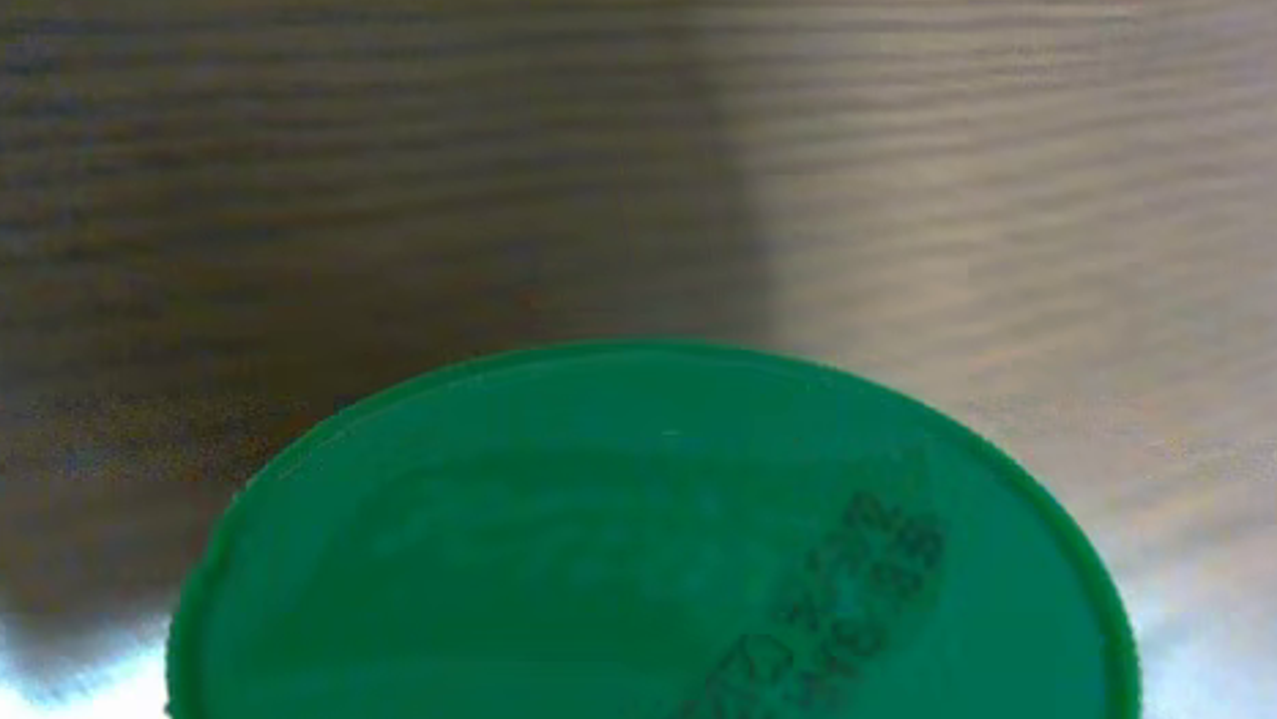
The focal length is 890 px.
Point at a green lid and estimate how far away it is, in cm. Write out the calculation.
Location: (652, 627)
Opposite edges: (176, 619), (1125, 619)
Apparent size = 1125 - 176 = 949 px
Real size: about 7.3 cm
Distance = focal length * real size / apparent size = 890 * 7.3 / 949 = 6.8 cm
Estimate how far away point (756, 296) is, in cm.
12.9
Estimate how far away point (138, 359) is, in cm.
9.7
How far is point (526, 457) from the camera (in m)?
0.075
